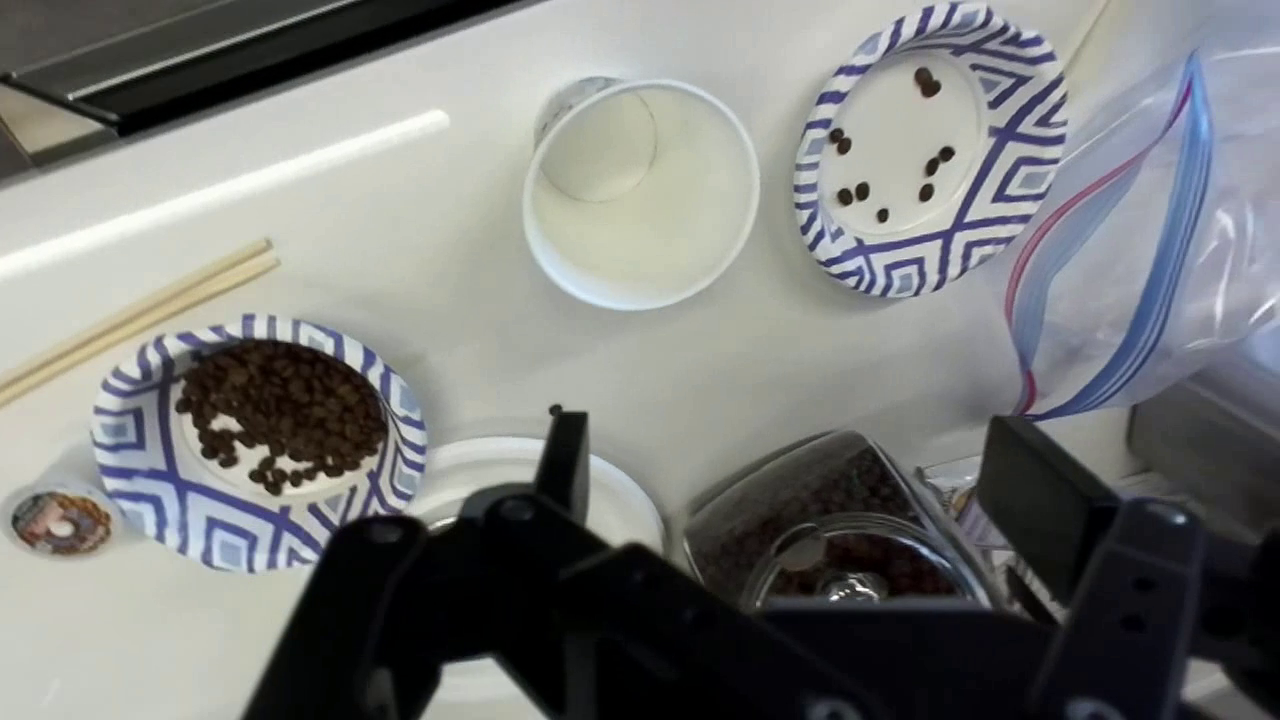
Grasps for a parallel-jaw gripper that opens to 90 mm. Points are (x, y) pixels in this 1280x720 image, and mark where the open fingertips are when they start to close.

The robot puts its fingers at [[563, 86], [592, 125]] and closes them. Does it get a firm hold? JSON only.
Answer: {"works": true}

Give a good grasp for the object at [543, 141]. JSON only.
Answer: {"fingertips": [[562, 82], [594, 132]]}

